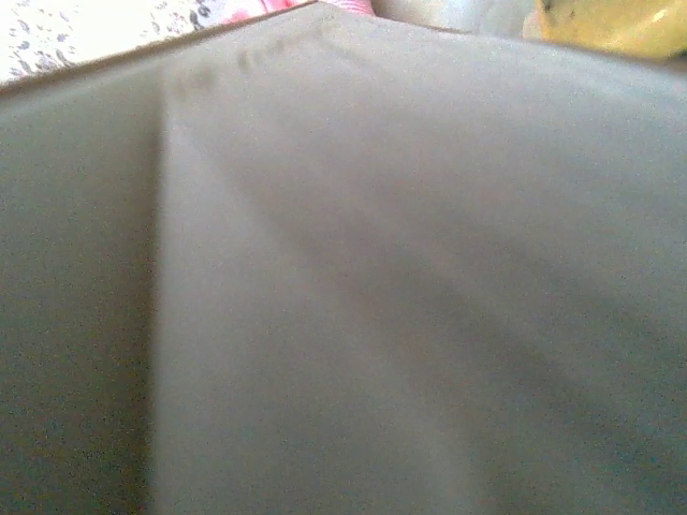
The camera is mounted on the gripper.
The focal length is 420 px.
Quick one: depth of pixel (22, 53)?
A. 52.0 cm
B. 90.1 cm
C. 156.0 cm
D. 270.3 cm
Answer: A.
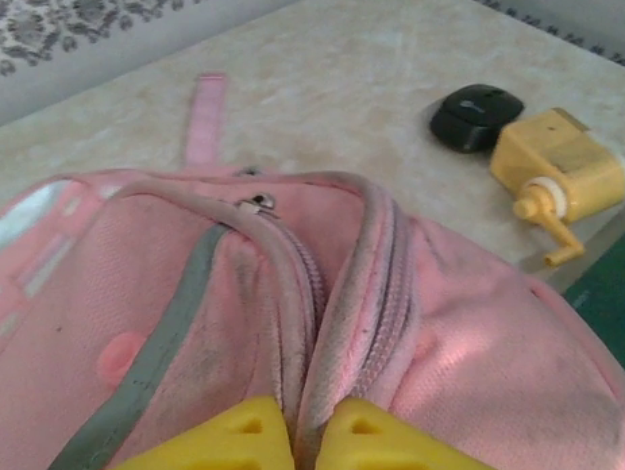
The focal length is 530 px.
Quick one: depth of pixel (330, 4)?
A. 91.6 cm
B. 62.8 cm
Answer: B.
